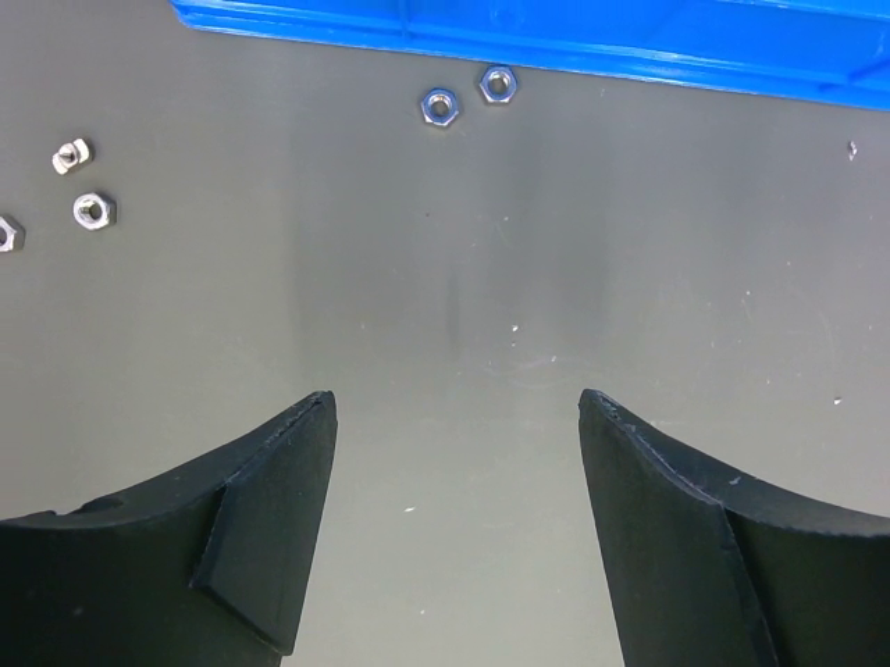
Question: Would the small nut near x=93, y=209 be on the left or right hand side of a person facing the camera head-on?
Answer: right

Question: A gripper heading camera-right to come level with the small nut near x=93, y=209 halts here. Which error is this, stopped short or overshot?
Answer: overshot

